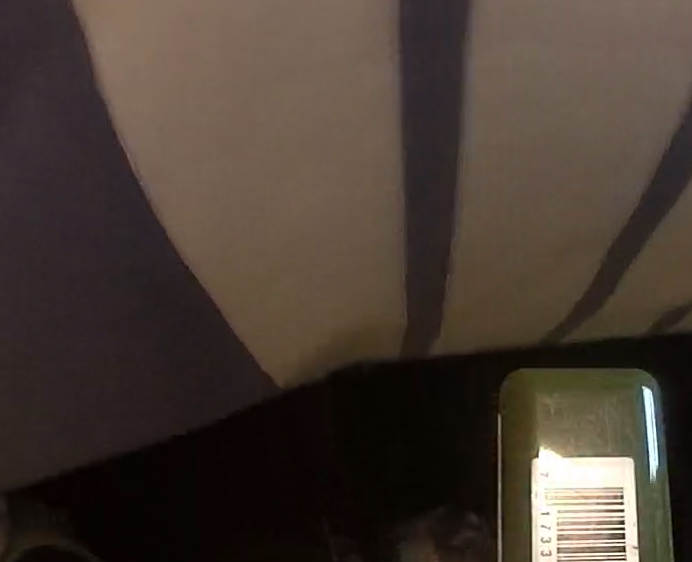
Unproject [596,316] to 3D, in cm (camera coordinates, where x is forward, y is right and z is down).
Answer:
(18.6, 7.9, 1.0)

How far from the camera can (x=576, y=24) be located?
0.081 meters

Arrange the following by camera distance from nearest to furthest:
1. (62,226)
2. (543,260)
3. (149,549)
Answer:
1. (62,226)
2. (543,260)
3. (149,549)

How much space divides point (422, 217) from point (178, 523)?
1.257 feet

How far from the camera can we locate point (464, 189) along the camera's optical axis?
0.364 feet

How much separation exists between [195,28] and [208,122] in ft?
0.051

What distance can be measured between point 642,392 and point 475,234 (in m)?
0.053

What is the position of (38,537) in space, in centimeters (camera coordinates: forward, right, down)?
(37.1, -22.8, 15.7)

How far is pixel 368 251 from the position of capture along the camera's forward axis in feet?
0.404

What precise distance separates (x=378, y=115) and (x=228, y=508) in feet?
1.280

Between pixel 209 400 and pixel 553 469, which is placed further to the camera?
pixel 209 400

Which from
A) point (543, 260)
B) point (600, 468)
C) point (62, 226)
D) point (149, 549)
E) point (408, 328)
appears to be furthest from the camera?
point (149, 549)

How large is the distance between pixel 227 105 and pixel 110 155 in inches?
0.76

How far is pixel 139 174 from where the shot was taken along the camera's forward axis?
93 millimetres

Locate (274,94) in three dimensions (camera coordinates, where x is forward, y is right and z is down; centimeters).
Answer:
(8.7, -1.1, -2.7)

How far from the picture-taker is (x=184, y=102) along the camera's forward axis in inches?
3.33

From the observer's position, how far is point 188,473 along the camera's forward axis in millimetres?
437

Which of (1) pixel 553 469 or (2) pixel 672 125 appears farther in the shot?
(2) pixel 672 125

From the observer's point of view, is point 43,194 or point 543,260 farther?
point 543,260

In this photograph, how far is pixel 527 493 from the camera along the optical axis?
0.077m

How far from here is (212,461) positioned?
0.439 meters

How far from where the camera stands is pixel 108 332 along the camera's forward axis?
4.97 inches
